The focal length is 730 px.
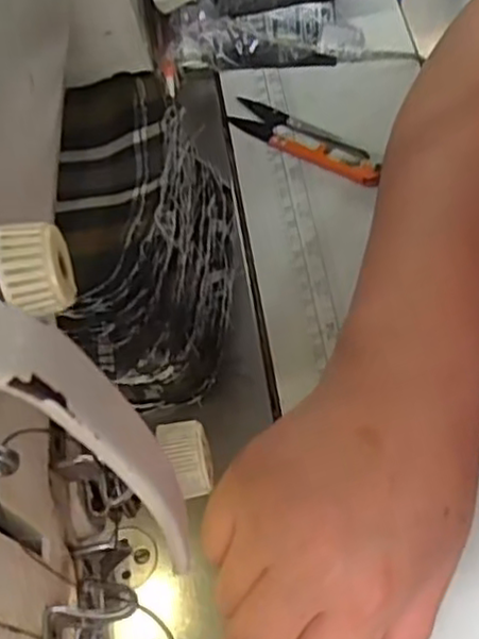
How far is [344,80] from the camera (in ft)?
1.480

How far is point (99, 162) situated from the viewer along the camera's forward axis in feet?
1.111

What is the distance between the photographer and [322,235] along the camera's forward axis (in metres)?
0.384

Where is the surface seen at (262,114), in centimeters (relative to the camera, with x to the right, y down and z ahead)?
(1.4, -11.5, 43.0)

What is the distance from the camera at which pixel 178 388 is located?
325 millimetres

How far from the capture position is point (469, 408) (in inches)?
10.39

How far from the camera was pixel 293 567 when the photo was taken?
22.9cm

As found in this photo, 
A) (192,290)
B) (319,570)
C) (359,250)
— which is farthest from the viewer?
(359,250)

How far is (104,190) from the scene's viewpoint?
33.2 centimetres

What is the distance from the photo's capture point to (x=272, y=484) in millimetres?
244

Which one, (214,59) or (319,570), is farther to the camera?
(214,59)

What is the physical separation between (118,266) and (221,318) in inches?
2.42

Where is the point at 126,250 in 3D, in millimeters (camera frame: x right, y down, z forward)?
(-43, -26, 296)

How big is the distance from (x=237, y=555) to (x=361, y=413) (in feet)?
0.217

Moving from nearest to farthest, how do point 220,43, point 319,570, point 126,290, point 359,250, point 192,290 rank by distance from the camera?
point 319,570 → point 126,290 → point 192,290 → point 359,250 → point 220,43

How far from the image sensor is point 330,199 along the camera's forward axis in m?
0.397

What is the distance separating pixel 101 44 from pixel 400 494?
9.89 inches

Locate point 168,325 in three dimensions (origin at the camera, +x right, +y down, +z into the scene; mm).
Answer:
(-28, 3, 303)

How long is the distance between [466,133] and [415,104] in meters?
0.044

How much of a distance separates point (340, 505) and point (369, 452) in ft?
0.072

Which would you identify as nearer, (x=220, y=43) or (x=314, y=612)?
(x=314, y=612)

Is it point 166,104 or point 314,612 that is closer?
point 314,612

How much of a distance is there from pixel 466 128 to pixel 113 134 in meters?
0.155
